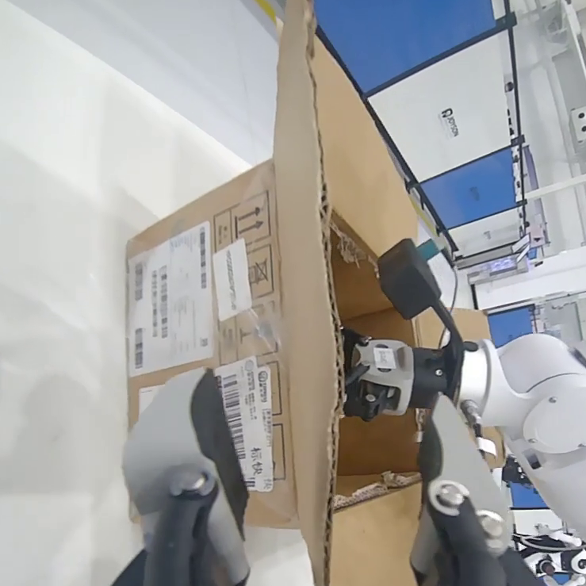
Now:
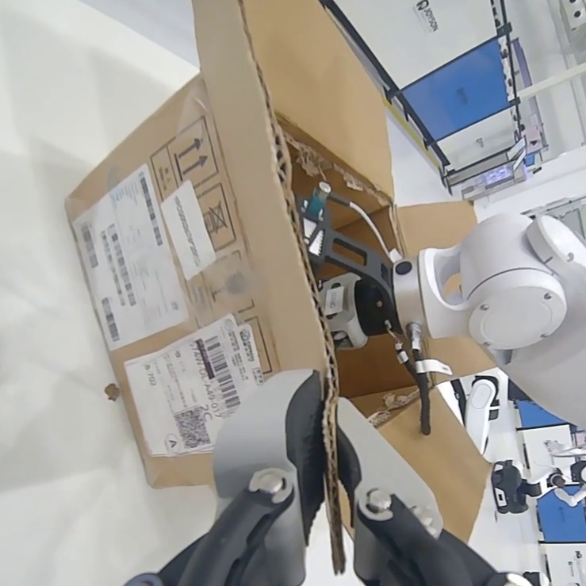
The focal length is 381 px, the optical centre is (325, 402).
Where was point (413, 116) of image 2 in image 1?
[428, 205]
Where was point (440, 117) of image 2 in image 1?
[453, 209]
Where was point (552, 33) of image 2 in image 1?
[560, 144]
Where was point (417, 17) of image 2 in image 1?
[441, 123]
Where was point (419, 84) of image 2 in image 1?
[436, 179]
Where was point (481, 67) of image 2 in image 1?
[494, 170]
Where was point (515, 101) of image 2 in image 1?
[523, 201]
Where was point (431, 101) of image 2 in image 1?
[446, 194]
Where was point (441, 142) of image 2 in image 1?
[452, 231]
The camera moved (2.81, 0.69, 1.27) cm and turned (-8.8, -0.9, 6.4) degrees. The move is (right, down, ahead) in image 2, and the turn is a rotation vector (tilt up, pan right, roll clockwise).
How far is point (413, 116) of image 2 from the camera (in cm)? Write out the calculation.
Match in image 1: (428, 205)
Lens distortion: too large to triangulate
Depth by eye ≈ 404.7 cm
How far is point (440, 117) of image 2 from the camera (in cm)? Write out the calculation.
Match in image 1: (453, 209)
Lens distortion: too large to triangulate
Depth by eye ≈ 414.1 cm
